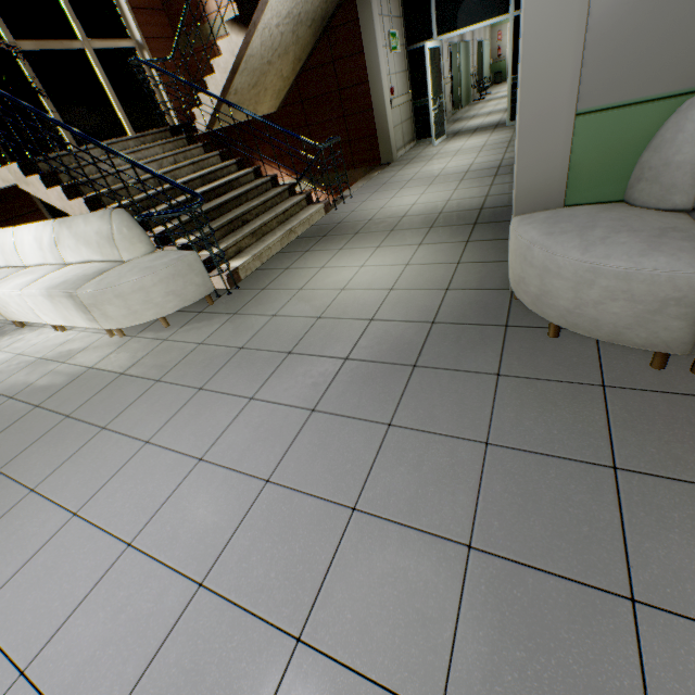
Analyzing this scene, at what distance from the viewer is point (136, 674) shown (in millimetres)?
1261

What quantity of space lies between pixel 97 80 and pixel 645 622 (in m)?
10.7

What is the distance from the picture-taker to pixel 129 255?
3689 mm

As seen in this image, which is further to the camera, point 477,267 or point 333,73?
point 333,73

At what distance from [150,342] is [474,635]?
3.43 metres

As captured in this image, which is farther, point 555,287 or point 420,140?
point 420,140

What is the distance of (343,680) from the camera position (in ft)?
3.67

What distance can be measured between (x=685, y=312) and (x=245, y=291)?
11.7ft

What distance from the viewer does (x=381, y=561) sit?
4.50 feet

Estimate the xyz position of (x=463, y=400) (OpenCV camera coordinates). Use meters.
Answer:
(0.64, 0.29, 1.93)

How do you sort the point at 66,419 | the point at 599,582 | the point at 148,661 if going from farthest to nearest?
1. the point at 66,419
2. the point at 148,661
3. the point at 599,582

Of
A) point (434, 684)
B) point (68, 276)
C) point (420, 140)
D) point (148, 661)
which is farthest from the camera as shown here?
point (420, 140)

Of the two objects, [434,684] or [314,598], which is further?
[314,598]

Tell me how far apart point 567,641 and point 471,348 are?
1.50 meters

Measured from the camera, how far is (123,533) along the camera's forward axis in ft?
5.74

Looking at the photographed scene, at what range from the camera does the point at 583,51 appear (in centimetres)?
179

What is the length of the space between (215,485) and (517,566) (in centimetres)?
145

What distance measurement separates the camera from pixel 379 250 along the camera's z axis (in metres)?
3.98

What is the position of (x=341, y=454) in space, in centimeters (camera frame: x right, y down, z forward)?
(-3, 56, 183)

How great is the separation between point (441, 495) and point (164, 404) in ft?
6.70

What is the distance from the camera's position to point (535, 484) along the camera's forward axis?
147 cm

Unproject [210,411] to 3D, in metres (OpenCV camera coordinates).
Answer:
(-0.94, 0.43, 2.37)

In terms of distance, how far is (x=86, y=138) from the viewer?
145 inches
